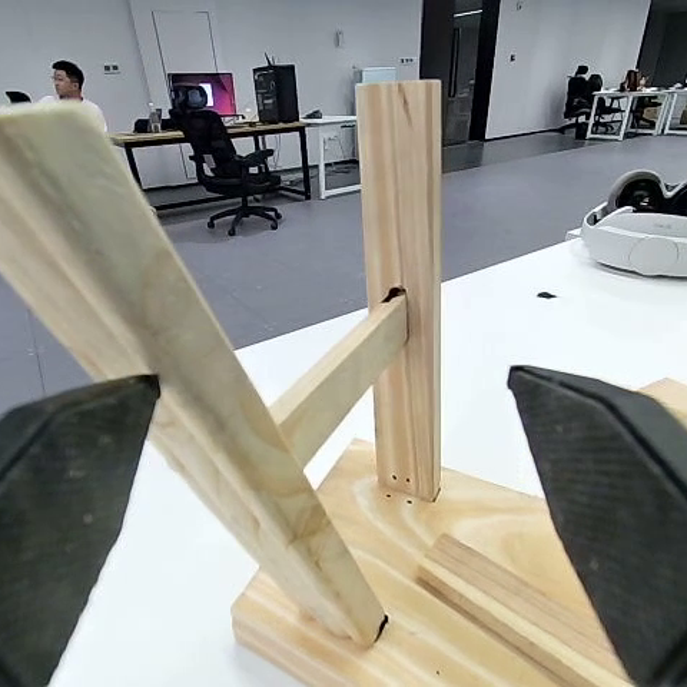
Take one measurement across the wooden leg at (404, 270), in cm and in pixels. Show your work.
Actual size ≈ 20.9 cm
Edges: (398, 81), (412, 494)
Size in pixels = √((412 - 398)² + (494 - 81)²) = 413 px
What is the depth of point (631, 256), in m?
0.590
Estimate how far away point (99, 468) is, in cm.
7.3
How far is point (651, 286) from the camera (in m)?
0.568
